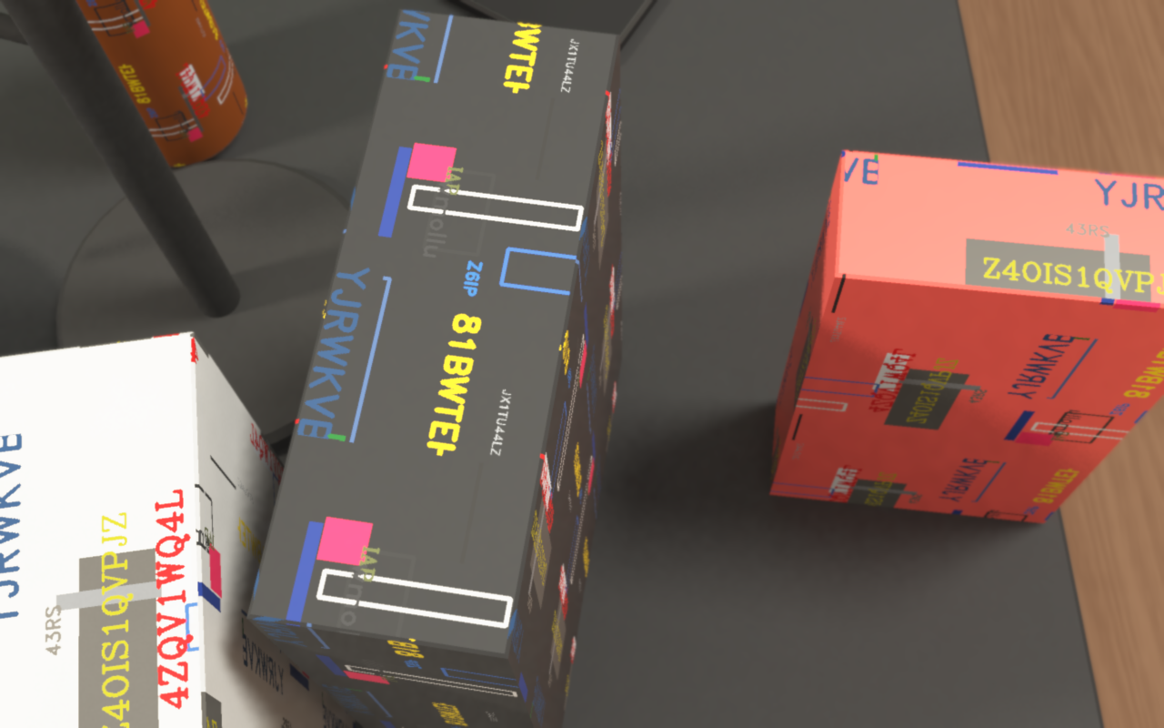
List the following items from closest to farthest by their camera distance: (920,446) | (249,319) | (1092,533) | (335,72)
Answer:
1. (920,446)
2. (249,319)
3. (335,72)
4. (1092,533)

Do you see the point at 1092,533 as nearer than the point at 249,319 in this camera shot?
No

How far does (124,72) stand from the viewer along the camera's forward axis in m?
0.52

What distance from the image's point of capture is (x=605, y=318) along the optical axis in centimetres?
43.3

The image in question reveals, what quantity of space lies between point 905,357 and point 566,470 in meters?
0.10

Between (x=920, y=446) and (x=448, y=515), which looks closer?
(x=448, y=515)

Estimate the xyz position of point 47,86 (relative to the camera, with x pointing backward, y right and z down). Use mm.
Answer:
(-597, -220, -114)

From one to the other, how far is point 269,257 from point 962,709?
0.30m

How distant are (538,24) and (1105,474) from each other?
956mm

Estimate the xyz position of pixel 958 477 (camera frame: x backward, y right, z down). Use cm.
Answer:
(-48.0, 12.4, 3.7)

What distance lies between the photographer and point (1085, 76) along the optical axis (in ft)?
5.03

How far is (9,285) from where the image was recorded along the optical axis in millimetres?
562

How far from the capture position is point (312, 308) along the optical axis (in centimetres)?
53.9

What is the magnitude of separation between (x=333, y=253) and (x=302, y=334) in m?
0.04

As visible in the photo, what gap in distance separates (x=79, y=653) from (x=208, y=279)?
0.737 feet

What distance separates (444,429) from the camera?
31.7 centimetres

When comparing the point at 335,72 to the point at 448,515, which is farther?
the point at 335,72

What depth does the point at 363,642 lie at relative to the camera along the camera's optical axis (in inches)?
12.10

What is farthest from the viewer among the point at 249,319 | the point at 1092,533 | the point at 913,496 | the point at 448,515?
the point at 1092,533

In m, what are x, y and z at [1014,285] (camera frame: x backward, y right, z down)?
(-0.355, 0.106, -0.019)

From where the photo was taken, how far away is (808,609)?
505mm

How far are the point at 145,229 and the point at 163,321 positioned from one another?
40mm

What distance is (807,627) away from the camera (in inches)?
19.78
